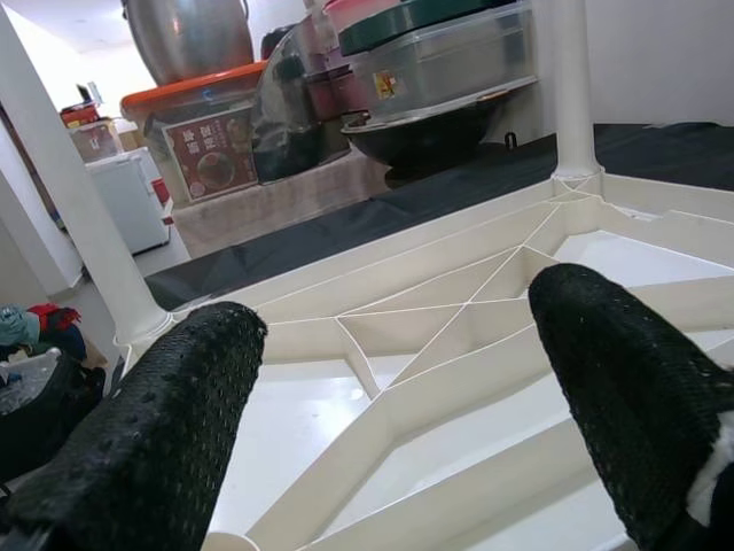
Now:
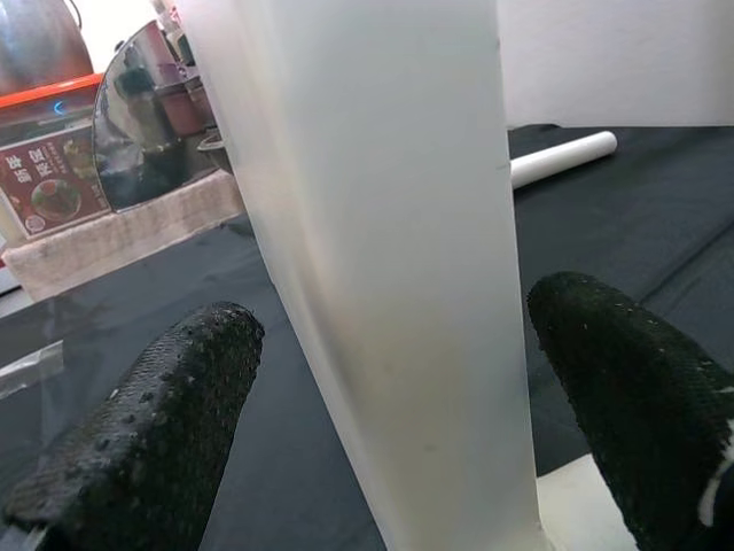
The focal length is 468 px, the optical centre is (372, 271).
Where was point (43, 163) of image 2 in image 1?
[209, 138]
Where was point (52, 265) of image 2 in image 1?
[207, 226]
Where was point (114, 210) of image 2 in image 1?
[260, 183]
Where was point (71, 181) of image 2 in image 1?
[229, 155]
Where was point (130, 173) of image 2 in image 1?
[277, 151]
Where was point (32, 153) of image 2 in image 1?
[203, 128]
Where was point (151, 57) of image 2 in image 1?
[304, 48]
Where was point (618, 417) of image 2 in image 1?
on the gripper
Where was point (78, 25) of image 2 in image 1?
[246, 19]
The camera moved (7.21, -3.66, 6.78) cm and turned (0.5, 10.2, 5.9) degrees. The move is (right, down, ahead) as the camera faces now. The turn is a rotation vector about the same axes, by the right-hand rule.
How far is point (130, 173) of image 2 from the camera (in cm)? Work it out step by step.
In image 1: (277, 151)
Lens distortion: small
Without the rotation = (277, 151) rotated by (-0.5, -10.2, -5.9) degrees = (174, 164)
Parallax in x = 174 - 130 = 44 px
Pixels from centre = 174 - 372 = -198 px
Depth = (focal length * move right - pixels from centre * move ahead) / parallax = (468 * 7.21 - (-198) * 6.78) / 44 = (3374.28 - (-1342.44)) / 44 = 4716.72 / 44 = 107.2 cm
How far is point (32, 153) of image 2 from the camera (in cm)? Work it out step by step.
In image 1: (203, 128)
Lens distortion: small
Without the rotation = (203, 128) rotated by (-0.5, -10.2, -5.9) degrees = (86, 144)
Parallax in x = 86 - 32 = 54 px
Pixels from centre = 86 - 372 = -286 px
Depth = (focal length * move right - pixels from centre * move ahead) / parallax = (468 * 7.21 - (-286) * 6.78) / 54 = (3374.28 - (-1939.08)) / 54 = 5313.36 / 54 = 98.4 cm
